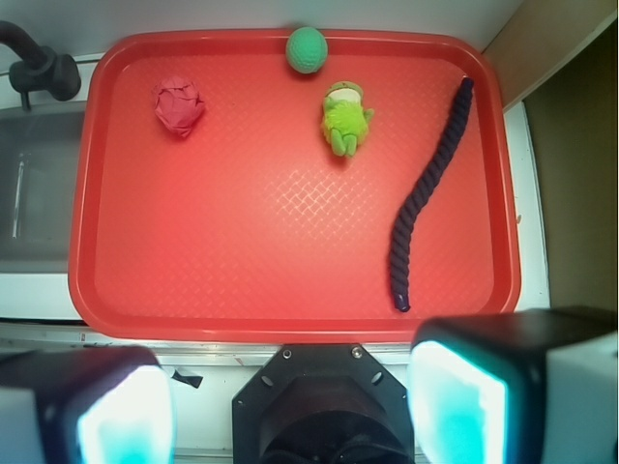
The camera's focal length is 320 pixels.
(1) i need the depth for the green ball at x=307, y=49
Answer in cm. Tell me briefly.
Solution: 26.3 cm from the camera.
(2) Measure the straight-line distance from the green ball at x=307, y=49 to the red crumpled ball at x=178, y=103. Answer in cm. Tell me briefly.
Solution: Roughly 11.7 cm.
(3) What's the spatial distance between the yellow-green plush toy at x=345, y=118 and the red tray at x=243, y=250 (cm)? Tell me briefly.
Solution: approx 13.8 cm
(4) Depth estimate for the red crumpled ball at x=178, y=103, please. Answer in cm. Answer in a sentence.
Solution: The camera is 26.0 cm from the red crumpled ball at x=178, y=103.
